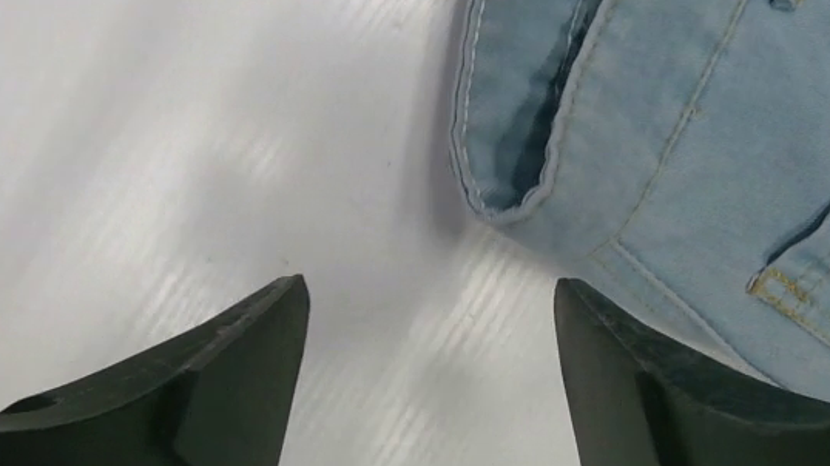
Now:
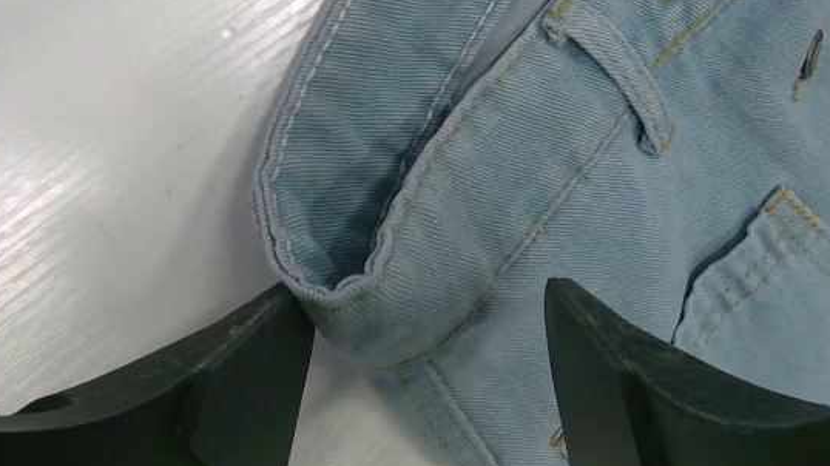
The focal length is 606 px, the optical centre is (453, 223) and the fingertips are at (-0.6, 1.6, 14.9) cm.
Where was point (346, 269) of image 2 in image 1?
[527, 185]
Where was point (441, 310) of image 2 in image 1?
[616, 199]
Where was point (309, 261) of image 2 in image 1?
[495, 200]
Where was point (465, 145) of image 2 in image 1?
[606, 56]
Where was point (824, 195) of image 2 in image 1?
out of view
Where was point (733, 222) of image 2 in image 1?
out of view
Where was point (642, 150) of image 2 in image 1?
[776, 8]
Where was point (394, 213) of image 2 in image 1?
[555, 131]
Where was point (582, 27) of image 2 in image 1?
out of view
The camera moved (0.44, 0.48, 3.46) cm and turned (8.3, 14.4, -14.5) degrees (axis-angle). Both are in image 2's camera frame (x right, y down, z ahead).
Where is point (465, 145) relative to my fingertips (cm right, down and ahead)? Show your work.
Same point in image 1: (606, 56)
Lens distortion: small
Corrected for the turn = (606, 56) rotated by (-8.3, -14.4, 14.5) degrees = (474, 173)
Shift in y = 173 - 145 = 28 px
Pixels from centre = 173 - 223 = -50 px
Depth = (focal length * move down - pixels from centre * move ahead) / shift = (606 * 0.48 - (-50) * 3.46) / 28 = (290.88 - (-173)) / 28 = 463.88 / 28 = 16.6 cm
Right of the camera = (x - centre x) * depth / focal length = (465 - 453) * 16.6 / 606 = 0.3 cm
Down from the camera = (y - centre y) * depth / focal length = (145 - 223) * 16.6 / 606 = -2.1 cm
Offset = (right, down, depth) - fingertips = (0.3, -2.1, 16.6) - (-0.6, 1.6, 14.9) = (0.9, -3.7, 1.7) cm
Between the fingers? no
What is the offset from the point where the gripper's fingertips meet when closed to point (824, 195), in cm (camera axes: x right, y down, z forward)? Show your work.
Same point in image 1: out of view, so can't triangulate
Depth ~ 21.6 cm
Right of the camera ~ 13.4 cm
Down from the camera ~ -1.0 cm
Offset = (right, down, depth) - fingertips = (13.4, -1.0, 21.6) - (-0.6, 1.6, 14.9) = (14.0, -2.6, 6.7) cm
Between the fingers? no
